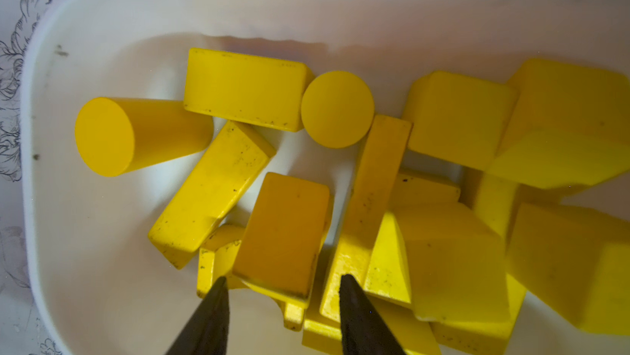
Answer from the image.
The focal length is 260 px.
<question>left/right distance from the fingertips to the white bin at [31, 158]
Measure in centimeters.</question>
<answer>10.8 cm left</answer>
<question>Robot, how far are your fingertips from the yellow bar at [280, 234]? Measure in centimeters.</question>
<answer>around 1.9 cm</answer>
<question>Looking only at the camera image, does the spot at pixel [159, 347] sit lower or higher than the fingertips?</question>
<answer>lower</answer>
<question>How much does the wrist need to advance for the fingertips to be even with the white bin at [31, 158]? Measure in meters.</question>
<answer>around 0.031 m</answer>
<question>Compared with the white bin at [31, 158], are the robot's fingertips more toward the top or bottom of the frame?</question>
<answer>bottom</answer>
